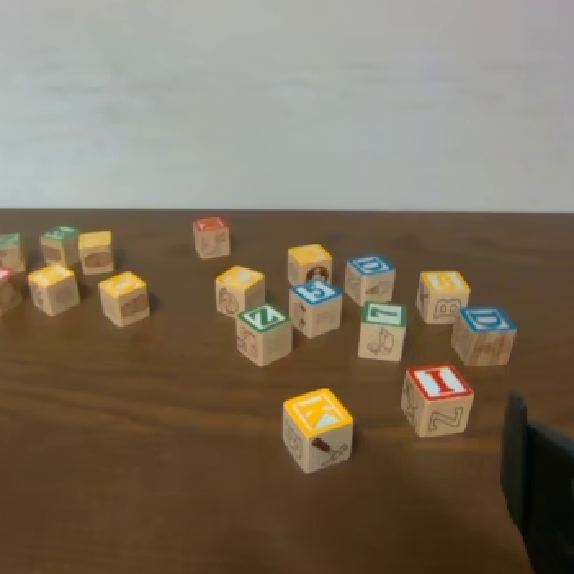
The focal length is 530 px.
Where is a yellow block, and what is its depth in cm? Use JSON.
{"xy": [319, 414], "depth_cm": 29.8}
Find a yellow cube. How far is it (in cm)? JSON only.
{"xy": [123, 290], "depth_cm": 42.3}
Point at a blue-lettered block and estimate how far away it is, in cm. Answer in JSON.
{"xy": [486, 329], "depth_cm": 35.7}
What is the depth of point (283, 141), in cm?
58.4
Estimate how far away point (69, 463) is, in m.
0.315
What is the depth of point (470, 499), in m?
0.282
